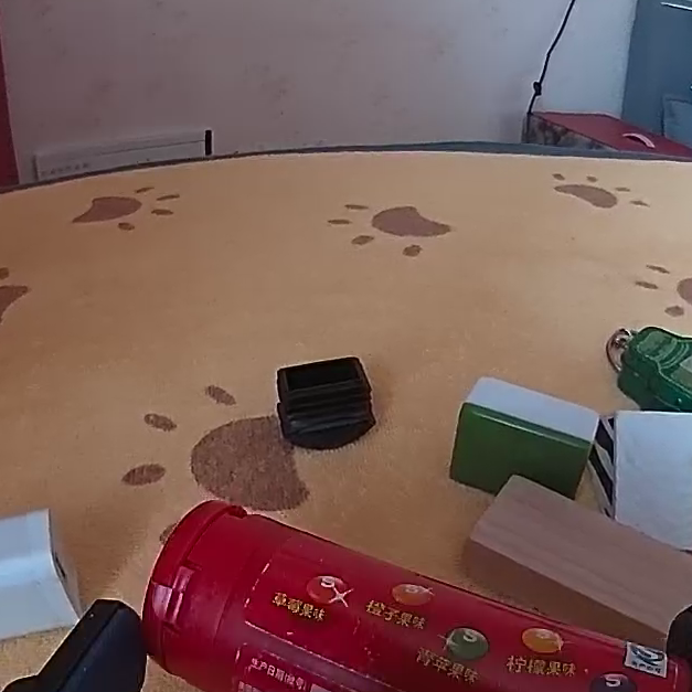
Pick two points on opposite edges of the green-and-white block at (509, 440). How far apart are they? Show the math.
Physical span ≈ 3.9 cm
Opposite edges: (457, 424), (585, 465)
Apparent span = √((585 - 457)² + (465 - 424)²) = 134 px
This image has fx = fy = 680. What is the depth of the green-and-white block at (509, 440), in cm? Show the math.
Depth = focal length × physical span / apparent span = 680 × 3.9 / 134 = 19.8 cm
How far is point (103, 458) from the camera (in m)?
0.206
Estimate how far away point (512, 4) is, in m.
1.439
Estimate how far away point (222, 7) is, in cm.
125.0
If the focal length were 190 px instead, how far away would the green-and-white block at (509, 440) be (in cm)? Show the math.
Depth = focal length × physical span / apparent span = 190 × 3.9 / 134 = 5.5 cm
